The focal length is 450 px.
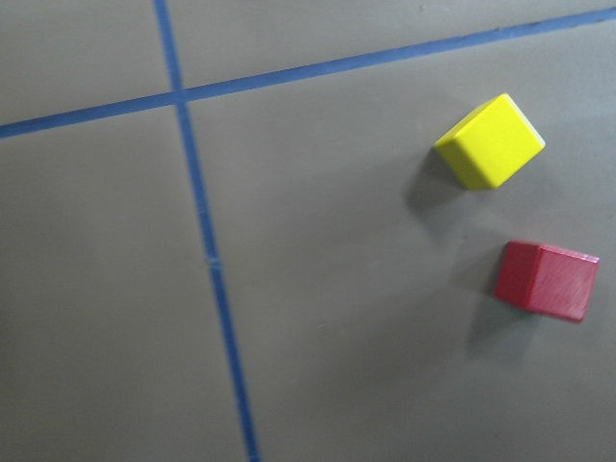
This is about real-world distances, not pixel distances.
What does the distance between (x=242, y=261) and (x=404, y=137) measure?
16.1 cm

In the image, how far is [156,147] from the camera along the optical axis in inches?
13.44

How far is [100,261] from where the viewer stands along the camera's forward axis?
343 millimetres

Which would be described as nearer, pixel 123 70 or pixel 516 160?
pixel 516 160

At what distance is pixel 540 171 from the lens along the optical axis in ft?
1.186

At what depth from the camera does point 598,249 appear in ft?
1.206

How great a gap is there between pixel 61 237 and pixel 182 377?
0.467 ft

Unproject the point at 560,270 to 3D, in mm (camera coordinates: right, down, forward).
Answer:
(181, 27, 321)

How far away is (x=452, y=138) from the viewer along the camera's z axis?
1.029 ft

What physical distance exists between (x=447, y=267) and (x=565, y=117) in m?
0.154

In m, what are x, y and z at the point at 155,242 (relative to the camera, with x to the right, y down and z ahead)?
(-0.118, 0.007, 0.345)

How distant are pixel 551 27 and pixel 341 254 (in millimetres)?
248

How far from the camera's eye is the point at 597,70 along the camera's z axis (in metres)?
0.360

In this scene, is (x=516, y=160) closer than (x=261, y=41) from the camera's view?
Yes

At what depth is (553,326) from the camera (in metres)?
0.369

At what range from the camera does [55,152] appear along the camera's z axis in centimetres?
33.7

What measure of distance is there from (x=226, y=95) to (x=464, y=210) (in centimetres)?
20.7

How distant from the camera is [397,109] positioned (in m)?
0.352

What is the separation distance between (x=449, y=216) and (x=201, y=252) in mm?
199

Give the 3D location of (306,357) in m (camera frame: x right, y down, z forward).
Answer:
(-0.002, 0.099, 0.357)
